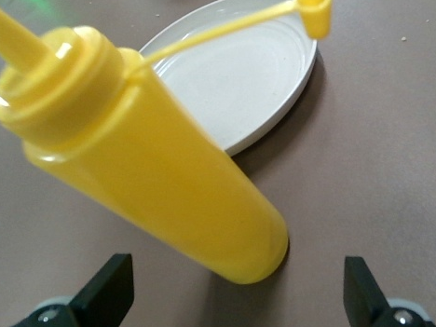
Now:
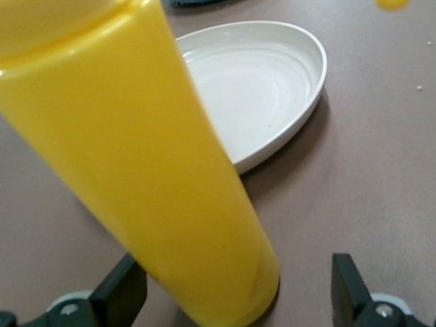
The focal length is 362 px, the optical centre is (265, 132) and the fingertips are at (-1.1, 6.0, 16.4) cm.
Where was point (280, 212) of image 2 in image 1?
[291, 170]
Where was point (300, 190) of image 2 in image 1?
[306, 148]
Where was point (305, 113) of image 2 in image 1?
[302, 80]
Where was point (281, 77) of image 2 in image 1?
[278, 45]
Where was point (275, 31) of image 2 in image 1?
[265, 0]
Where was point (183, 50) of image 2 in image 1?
[183, 32]
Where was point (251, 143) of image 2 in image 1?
[259, 112]
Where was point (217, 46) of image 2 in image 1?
[214, 22]
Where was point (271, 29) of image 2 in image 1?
out of view
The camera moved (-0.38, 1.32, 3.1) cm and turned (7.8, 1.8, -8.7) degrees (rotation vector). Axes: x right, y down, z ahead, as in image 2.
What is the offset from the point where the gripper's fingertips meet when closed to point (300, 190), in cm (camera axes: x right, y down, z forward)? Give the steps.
In image 1: (306, 148)
Lens distortion: small
With the camera's turn undone = (306, 148) rotated by (-7.8, -1.8, 8.7) degrees = (288, 203)
Parallax in y = 203 - 190 = 13 px
Pixels from centre = 203 - 132 = 71 px
Depth = (focal length * move down - pixels from centre * move ahead) / parallax = (362 * 1.32 - 71 * 3.1) / 13 = (477.84 - 220.1) / 13 = 257.74 / 13 = 19.8 cm
Right of the camera = (x - centre x) * depth / focal length = (300 - 265) * 19.8 / 362 = 1.9 cm
Down from the camera = (y - centre y) * depth / focal length = (190 - 132) * 19.8 / 362 = 3.2 cm
From the fingertips = (right, down, depth) - fingertips = (1.9, 3.2, 19.8) - (-1.1, 6.0, 16.4) = (3.0, -2.8, 3.4) cm
Is that point where the fingertips would close? no
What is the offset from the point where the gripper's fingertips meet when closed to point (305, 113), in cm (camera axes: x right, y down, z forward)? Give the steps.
In image 1: (302, 80)
Lens distortion: small
With the camera's turn undone = (302, 80) rotated by (-7.8, -1.8, 8.7) degrees = (294, 135)
Parallax in y = 135 - 113 = 22 px
Pixels from centre = 135 - 132 = 3 px
Depth = (focal length * move down - pixels from centre * move ahead) / parallax = (362 * 1.32 - 3 * 3.1) / 22 = (477.84 - 9.3) / 22 = 468.54 / 22 = 21.3 cm
Right of the camera = (x - centre x) * depth / focal length = (305 - 265) * 21.3 / 362 = 2.4 cm
Down from the camera = (y - centre y) * depth / focal length = (113 - 132) * 21.3 / 362 = -1.1 cm
From the fingertips = (right, down, depth) - fingertips = (2.4, -1.1, 21.3) - (-1.1, 6.0, 16.4) = (3.5, -7.1, 4.9) cm
Is that point where the fingertips would close? no
